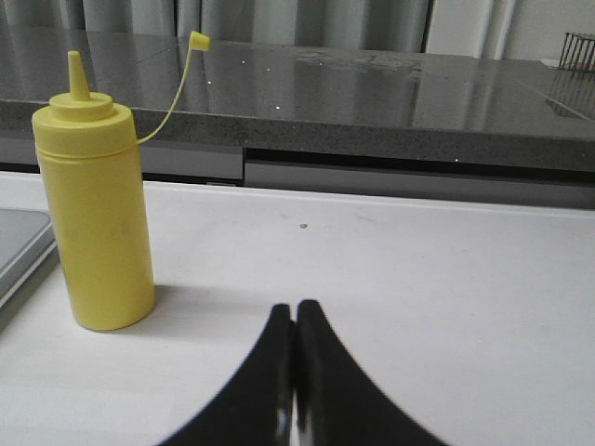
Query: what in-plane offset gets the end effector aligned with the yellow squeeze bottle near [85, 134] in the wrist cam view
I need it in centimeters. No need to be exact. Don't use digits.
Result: left: thirteen centimetres, then up: two centimetres
